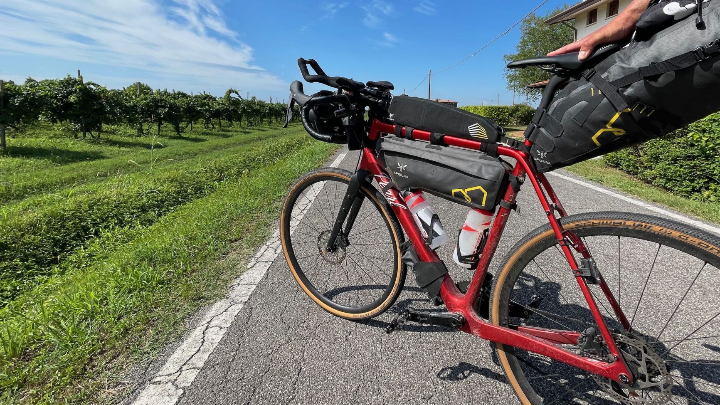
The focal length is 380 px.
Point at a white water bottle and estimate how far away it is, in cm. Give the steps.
Position in the image: (472, 237)
Opposite edges: (461, 265), (482, 210)
Apparent size = sqrt((482 - 461)^2 + (265 - 210)^2) = 59 px
Actual size: about 16.4 cm
Depth = focal length * actual size / apparent size = 380 * 16.4 / 59 = 105.6 cm
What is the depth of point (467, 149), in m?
1.028
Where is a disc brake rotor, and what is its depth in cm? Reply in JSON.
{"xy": [643, 373], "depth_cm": 82.4}
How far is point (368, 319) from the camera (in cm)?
127.7
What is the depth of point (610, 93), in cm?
76.9
